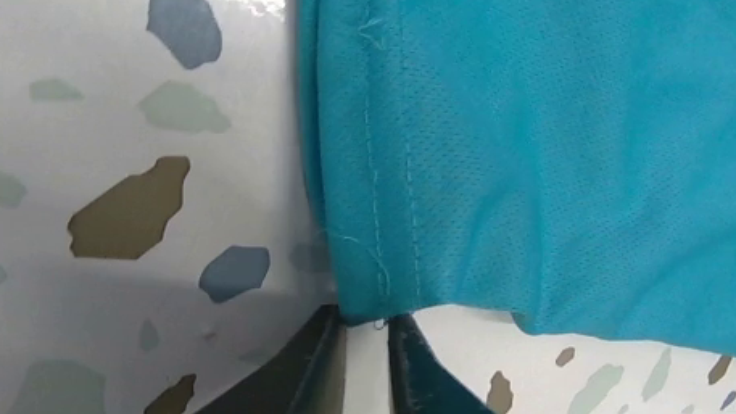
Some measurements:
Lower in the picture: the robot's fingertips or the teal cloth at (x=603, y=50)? In the picture, the robot's fingertips appear lower than the teal cloth at (x=603, y=50).
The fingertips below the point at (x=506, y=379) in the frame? No.
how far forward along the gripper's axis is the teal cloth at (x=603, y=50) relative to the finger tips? Around 2.5 inches forward.
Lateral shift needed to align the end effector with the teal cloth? 2.5 inches to the right to line up with the teal cloth.
